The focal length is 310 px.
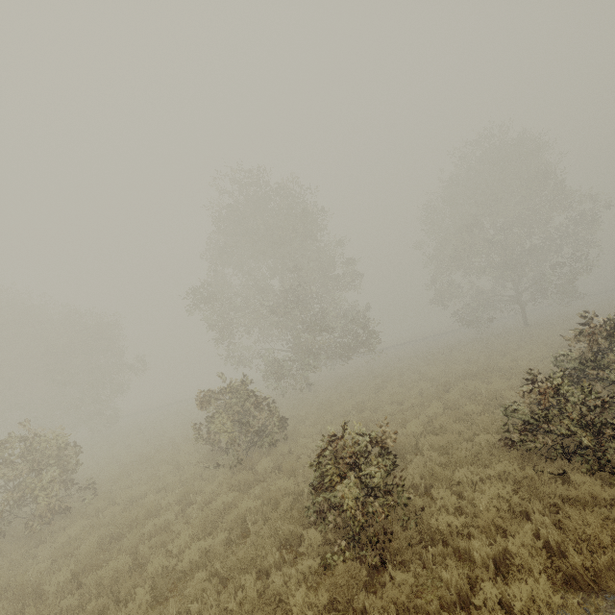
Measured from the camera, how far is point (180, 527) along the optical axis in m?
7.80

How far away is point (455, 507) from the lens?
6.46 metres

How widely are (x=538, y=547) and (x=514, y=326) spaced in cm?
3345

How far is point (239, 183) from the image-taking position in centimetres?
2305

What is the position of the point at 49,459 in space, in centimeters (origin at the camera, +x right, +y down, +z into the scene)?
(-897, 530, 1070)

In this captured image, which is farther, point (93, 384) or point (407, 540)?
point (93, 384)

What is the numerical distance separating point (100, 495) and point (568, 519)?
13934 mm

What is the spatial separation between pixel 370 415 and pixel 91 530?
10304 millimetres

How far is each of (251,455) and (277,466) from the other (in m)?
2.44

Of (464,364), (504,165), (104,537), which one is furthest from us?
(504,165)

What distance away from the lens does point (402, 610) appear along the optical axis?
4176 mm

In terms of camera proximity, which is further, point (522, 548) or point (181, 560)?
point (181, 560)

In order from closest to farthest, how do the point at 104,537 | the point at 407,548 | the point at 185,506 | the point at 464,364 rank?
1. the point at 407,548
2. the point at 104,537
3. the point at 185,506
4. the point at 464,364

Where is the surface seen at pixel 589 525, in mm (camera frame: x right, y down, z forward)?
(4138, 3193, 4512)

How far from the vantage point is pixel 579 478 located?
19.1ft

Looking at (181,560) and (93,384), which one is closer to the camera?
(181,560)

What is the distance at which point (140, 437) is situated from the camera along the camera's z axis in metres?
22.1

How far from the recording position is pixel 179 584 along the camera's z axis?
20.0ft

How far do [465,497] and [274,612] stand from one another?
4333mm

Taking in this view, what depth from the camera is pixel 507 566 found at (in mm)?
4738

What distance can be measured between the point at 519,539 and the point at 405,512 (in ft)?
6.56

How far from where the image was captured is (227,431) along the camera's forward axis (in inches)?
437
